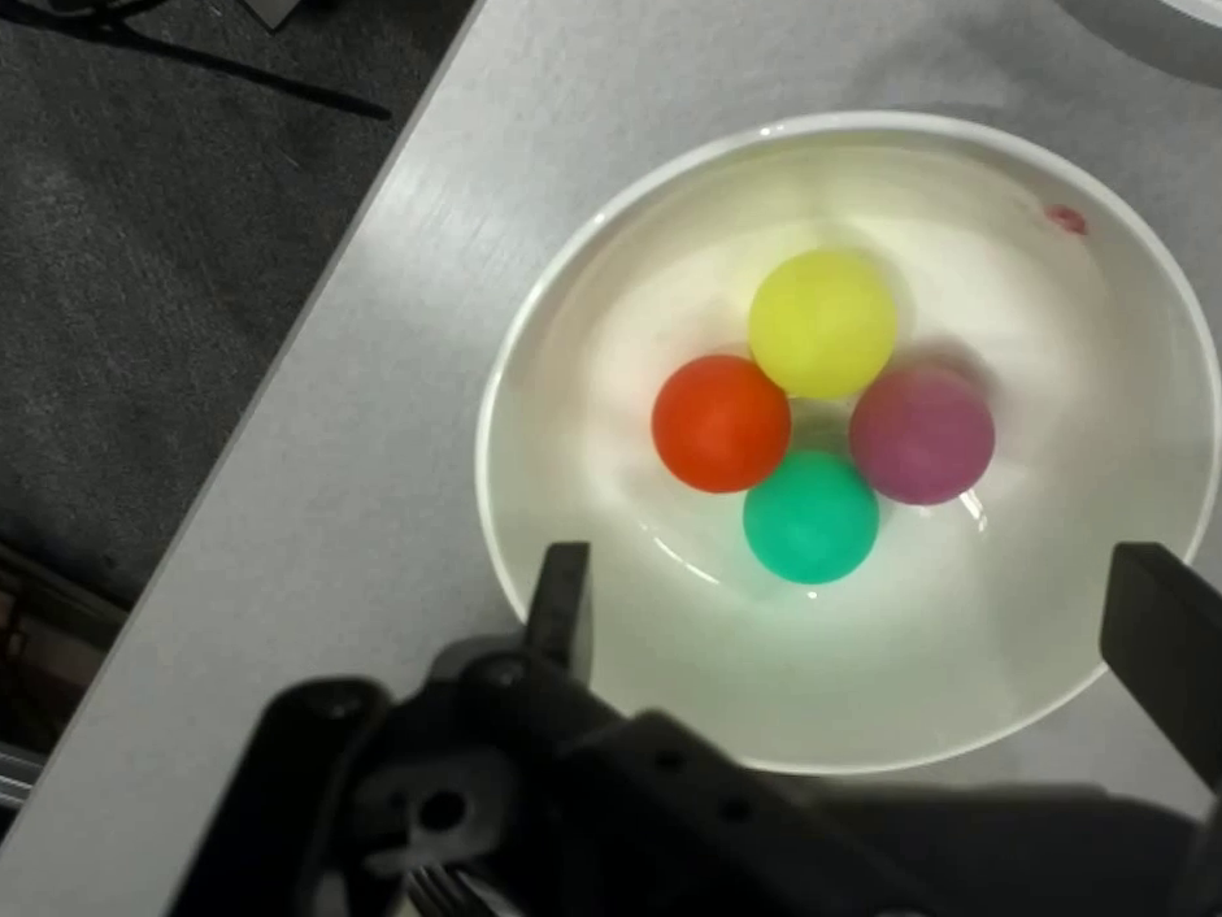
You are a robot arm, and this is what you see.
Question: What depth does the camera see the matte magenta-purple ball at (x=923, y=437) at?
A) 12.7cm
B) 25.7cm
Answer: B

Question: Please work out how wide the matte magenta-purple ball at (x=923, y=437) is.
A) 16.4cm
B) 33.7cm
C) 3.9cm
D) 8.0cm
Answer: C

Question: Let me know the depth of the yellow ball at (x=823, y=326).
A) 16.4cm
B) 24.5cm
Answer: B

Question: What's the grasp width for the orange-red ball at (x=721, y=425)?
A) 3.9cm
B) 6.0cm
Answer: A

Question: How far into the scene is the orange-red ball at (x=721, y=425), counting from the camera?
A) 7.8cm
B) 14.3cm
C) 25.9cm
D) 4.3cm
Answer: C

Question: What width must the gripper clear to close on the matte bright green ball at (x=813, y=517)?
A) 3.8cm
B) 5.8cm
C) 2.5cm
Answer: A

